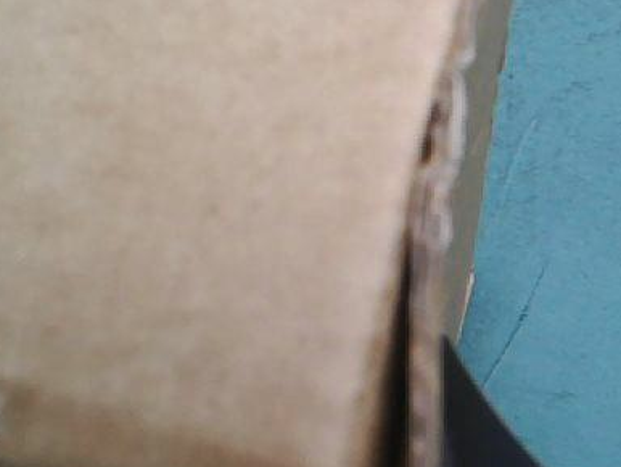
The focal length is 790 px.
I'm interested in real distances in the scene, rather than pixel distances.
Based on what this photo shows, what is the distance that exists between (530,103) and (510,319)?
72 millimetres

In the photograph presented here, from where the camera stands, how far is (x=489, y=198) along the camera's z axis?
0.250 meters

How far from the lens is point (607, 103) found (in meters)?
0.254

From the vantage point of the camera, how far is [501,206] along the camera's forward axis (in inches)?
9.82

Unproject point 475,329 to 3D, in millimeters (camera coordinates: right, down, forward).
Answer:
(50, 29, 240)

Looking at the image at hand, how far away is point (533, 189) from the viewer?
0.818 ft

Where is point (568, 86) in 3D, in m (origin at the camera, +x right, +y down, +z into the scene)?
(0.086, -0.049, 0.257)

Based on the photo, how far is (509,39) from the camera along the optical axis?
0.264 metres

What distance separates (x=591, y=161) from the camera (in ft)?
0.817

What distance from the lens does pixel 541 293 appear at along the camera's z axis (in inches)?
9.46

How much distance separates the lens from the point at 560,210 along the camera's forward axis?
246 millimetres

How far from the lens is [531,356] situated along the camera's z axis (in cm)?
23.6

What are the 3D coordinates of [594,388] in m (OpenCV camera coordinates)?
(0.083, 0.045, 0.231)

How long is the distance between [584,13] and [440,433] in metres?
0.215
